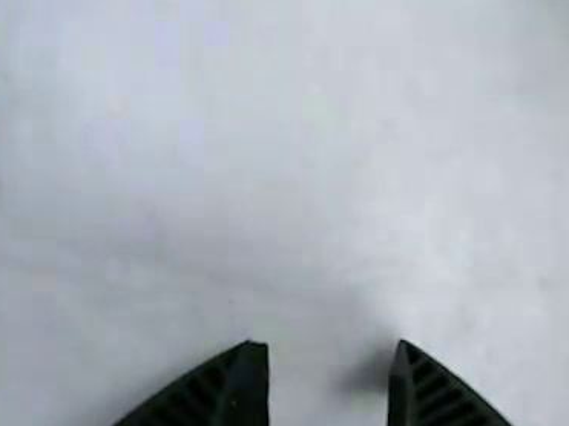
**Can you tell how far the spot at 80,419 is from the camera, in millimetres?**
Its depth is about 147mm.

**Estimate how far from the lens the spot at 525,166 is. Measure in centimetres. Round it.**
It's roughly 14cm from the lens.

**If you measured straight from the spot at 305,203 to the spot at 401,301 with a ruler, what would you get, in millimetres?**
The distance is about 28mm.

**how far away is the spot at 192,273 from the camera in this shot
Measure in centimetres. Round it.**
Estimated at 14cm.

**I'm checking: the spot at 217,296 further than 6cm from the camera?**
yes

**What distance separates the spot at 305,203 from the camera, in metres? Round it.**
Somewhere near 0.14m.

